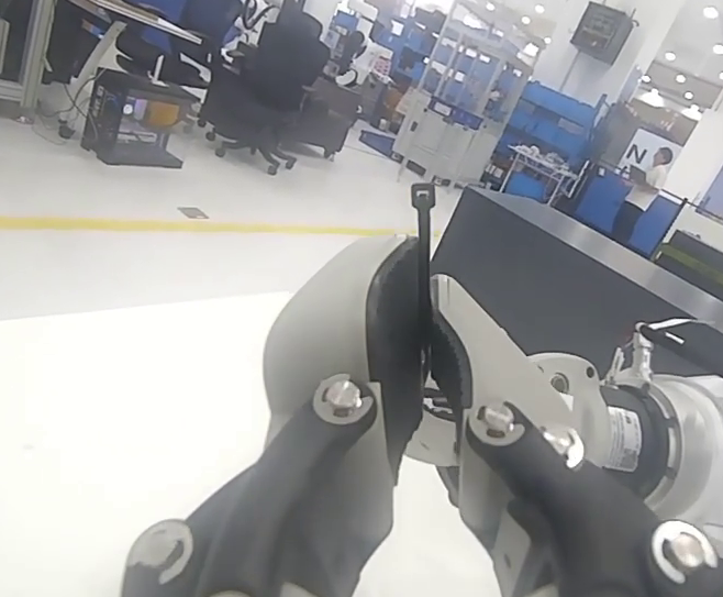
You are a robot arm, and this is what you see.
Q1. Check whether the distance from the camera to the surface at (340,9) is below 300 centimetres. Return a boolean.
A1. false

Q2. I'd like the distance from the camera to the surface at (511,154). A rough figure will do. Say it as you would aloud.
A2. five hundred fifty-nine centimetres

Q3. Estimate the camera's range to the surface at (255,263). A rough figure will do. Say it as you would aloud.
A3. two hundred seventy centimetres

Q4. From the surface at (200,59), how far is the surface at (255,263)? A rough figure will do. Say it as you would aloud.
A4. two hundred two centimetres

Q5. Camera-to-surface at (141,201) range? A rough figure will do. Say it as you would aloud.
A5. two hundred eighty-two centimetres

